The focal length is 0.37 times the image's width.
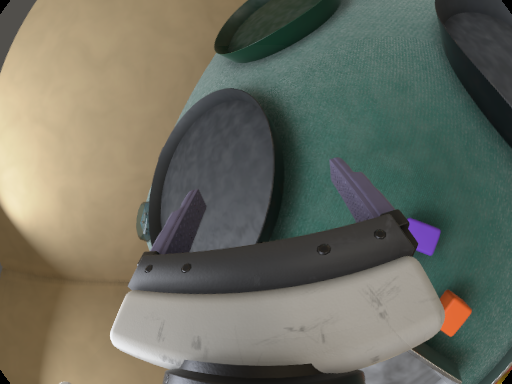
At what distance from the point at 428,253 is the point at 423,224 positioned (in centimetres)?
4.2

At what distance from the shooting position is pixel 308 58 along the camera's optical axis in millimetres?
411

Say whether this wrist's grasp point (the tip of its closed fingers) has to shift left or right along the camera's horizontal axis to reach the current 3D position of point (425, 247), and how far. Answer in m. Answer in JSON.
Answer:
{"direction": "right", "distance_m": 0.227}

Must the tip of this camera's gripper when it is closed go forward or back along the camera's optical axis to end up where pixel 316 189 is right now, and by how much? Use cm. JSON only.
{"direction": "forward", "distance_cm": 19.4}

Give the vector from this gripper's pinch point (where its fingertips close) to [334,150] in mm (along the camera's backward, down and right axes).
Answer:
(-183, -74, 145)

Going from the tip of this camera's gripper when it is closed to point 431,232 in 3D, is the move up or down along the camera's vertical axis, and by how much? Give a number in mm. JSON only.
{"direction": "down", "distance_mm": 62}

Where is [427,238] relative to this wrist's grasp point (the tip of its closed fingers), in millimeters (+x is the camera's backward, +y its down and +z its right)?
(-24, 70, 230)

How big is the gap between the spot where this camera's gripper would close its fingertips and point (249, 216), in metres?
0.29

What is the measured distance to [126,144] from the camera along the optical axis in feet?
4.51

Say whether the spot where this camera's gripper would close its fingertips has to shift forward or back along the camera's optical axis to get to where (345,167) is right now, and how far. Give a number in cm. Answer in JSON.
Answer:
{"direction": "back", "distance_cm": 3.2}

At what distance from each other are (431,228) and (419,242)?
27 mm

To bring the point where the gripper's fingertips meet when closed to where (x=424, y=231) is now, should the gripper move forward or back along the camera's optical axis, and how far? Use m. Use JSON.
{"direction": "forward", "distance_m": 0.029}

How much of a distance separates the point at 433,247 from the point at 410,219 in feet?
0.18

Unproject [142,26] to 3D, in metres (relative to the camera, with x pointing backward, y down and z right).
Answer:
(-0.918, -1.379, -0.946)

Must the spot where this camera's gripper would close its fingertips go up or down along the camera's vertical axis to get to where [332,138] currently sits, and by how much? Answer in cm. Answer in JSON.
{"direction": "up", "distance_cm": 10.0}

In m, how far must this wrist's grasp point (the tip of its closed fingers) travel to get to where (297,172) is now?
0.24

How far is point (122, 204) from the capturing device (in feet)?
5.17

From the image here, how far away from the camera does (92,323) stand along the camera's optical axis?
43.38 inches

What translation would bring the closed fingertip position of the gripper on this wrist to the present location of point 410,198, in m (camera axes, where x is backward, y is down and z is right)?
(-0.079, 0.017, 0.243)

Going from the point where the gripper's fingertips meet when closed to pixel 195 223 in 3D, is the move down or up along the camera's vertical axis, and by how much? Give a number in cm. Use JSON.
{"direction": "down", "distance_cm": 3.1}
